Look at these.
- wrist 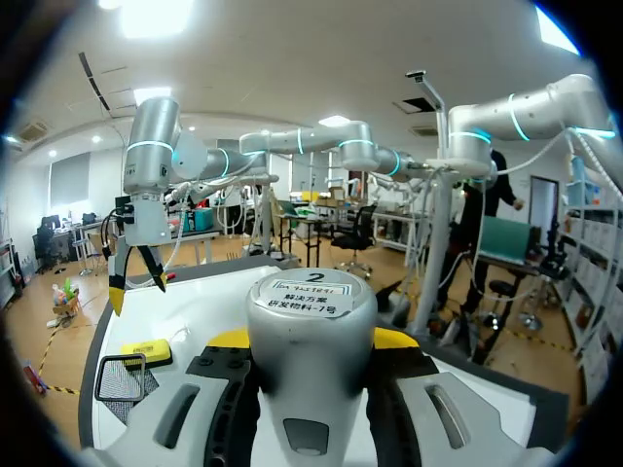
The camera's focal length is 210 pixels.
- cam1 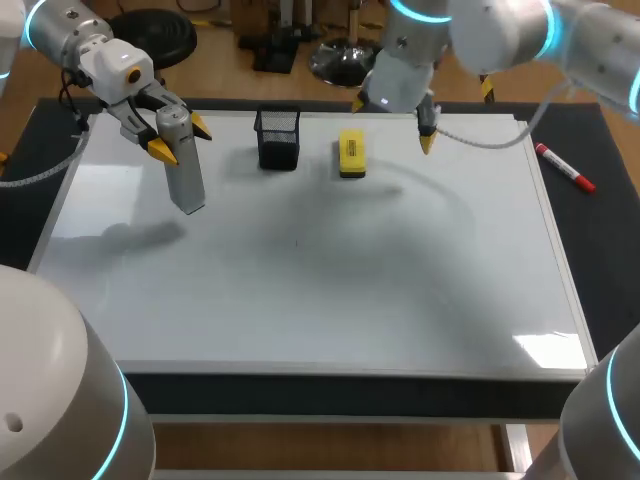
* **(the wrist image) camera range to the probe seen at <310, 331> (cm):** 5.9
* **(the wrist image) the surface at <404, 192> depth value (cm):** 348.8
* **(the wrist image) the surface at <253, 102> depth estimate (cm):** 288.8
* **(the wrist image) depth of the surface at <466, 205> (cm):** 79.3
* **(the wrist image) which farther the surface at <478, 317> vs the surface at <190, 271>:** surface at <478, 317>
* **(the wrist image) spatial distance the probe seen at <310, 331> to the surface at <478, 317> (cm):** 223.4
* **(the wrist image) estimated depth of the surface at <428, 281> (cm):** 95.1
